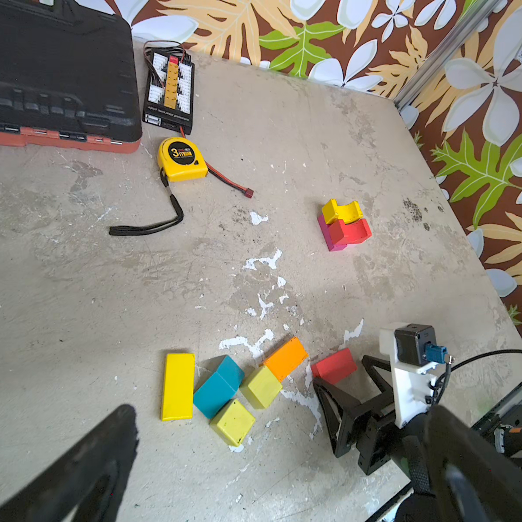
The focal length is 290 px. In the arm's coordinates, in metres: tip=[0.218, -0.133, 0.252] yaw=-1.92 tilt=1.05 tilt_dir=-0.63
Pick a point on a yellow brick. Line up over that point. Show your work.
Yellow brick: at (261, 386)
Going straight down, the gripper lands at: (168, 435)
Gap right in the picture ≈ 0.083 m
Gap up in the picture ≈ 0.042 m
Picture right, in the arm's axes = (cos(yaw), sin(yaw)) = (cos(-1.92), sin(-1.92)) = (-0.342, -0.940)
Picture up, in the arm's axes = (-sin(yaw), cos(yaw)) = (0.940, -0.342)
Move = gap right * picture right + gap up * picture up = 0.083 * (-0.342, -0.940) + 0.042 * (0.940, -0.342) = (0.011, -0.092) m
Target = tip + move = (0.218, -0.133) + (0.011, -0.092) = (0.229, -0.225) m
Distance to move = sqrt(0.011^2 + (-0.092)^2) = 0.093 m
Lined up to begin with (within 0.02 m)? 0.093 >= 0.02, so no
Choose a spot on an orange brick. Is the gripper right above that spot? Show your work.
Orange brick: at (289, 354)
Going straight down, the gripper lands at: (168, 435)
Gap right in the picture ≈ 0.126 m
Gap up in the picture ≈ 0.080 m
Picture right, in the arm's axes = (cos(yaw), sin(yaw)) = (cos(-1.92), sin(-1.92)) = (-0.342, -0.940)
Picture up, in the arm's axes = (-sin(yaw), cos(yaw)) = (0.940, -0.342)
Move = gap right * picture right + gap up * picture up = 0.126 * (-0.342, -0.940) + 0.080 * (0.940, -0.342) = (0.032, -0.146) m
Target = tip + move = (0.218, -0.133) + (0.032, -0.146) = (0.250, -0.279) m
Distance to move = sqrt(0.032^2 + (-0.146)^2) = 0.149 m
Lined up (within 0.02 m)? 0.149 >= 0.02, so no
